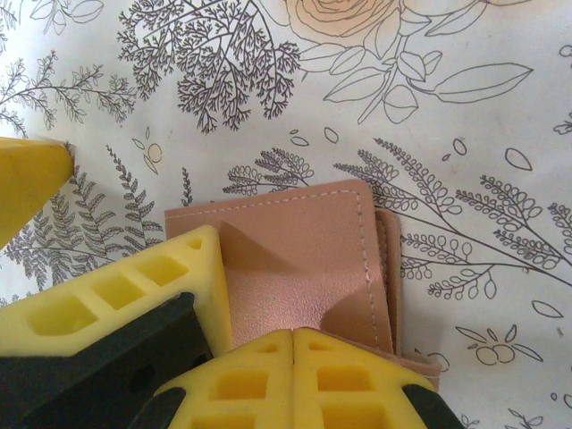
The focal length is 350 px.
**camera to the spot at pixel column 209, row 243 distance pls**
9.9 cm

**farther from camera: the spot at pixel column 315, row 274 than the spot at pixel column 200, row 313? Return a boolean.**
true

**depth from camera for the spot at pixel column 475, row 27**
8.3 cm

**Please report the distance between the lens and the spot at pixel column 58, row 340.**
6.1 cm

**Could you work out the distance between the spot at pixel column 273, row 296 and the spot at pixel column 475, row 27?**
9.0 cm

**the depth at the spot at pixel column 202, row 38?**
11.9 cm

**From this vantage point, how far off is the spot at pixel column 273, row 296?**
10.8 cm

